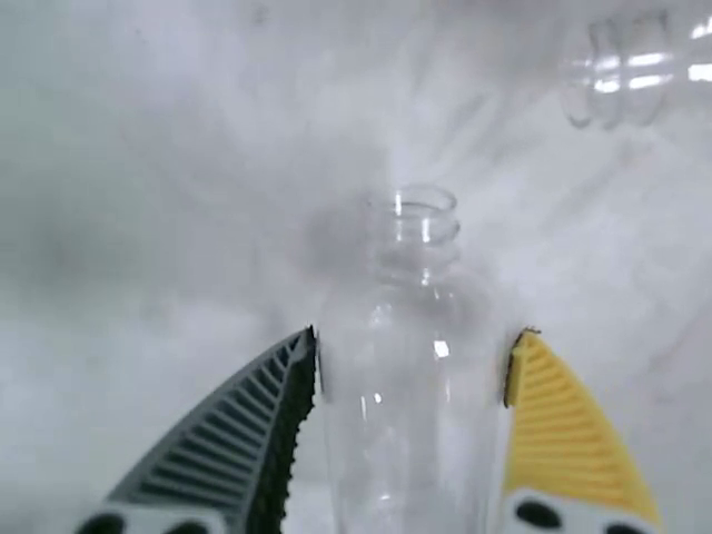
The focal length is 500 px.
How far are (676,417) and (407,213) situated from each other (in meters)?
0.10

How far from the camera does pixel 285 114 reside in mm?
115

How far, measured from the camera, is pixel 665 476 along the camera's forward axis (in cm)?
16.0

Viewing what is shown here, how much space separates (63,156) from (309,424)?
95 mm

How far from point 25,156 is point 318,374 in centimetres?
9.0

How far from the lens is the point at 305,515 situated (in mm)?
171

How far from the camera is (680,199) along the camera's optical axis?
12.2 cm

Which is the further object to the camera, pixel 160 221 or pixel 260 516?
pixel 160 221

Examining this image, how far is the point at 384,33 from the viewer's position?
0.11m

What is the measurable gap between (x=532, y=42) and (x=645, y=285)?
6.9cm

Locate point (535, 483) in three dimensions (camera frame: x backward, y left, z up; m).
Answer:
(-0.083, -0.029, -0.035)

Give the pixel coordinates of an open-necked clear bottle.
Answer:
(407,389)

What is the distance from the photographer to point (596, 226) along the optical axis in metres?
0.12

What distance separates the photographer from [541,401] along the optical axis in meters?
0.10

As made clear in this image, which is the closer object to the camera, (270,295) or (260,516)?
(260,516)

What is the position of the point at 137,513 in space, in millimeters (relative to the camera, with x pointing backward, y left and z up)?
(-73, 32, -35)

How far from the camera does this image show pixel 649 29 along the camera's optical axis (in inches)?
4.17
